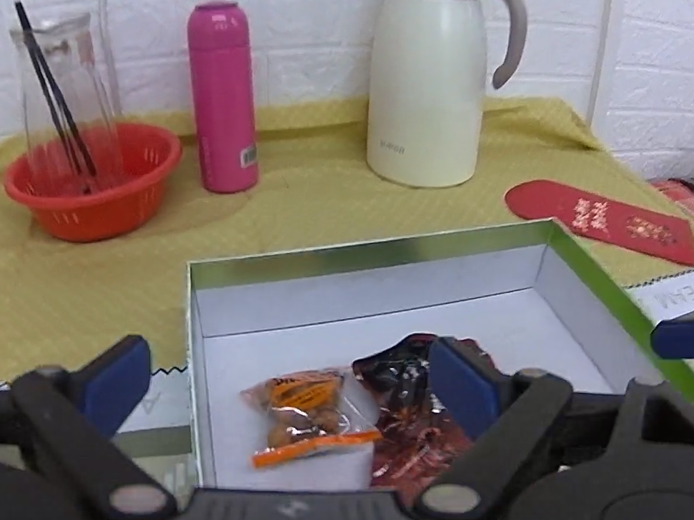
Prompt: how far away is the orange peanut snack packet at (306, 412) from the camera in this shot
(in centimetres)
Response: 27.1

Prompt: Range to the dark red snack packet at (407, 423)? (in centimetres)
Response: 28.9

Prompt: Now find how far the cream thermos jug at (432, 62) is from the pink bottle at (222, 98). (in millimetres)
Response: 215

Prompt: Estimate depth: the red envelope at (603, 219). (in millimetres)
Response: 505

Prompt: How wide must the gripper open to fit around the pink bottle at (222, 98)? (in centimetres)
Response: 6.2

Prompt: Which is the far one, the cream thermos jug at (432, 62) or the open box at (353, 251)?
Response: cream thermos jug

